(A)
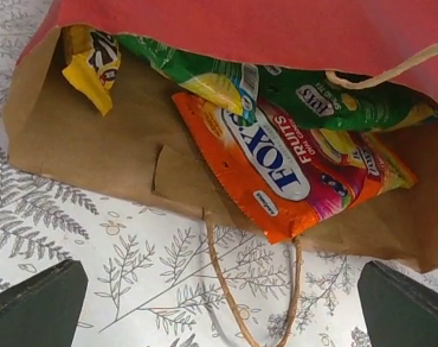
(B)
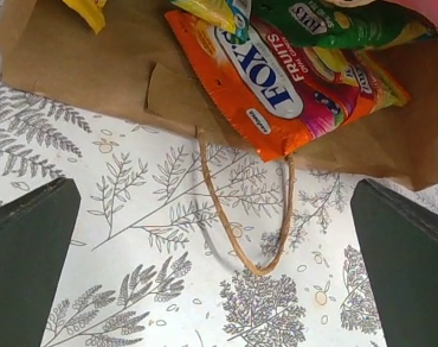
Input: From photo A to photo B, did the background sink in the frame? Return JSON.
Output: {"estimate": "no"}
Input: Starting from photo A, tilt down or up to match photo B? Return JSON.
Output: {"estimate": "down"}
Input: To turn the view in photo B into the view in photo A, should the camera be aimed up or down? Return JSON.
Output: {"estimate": "up"}
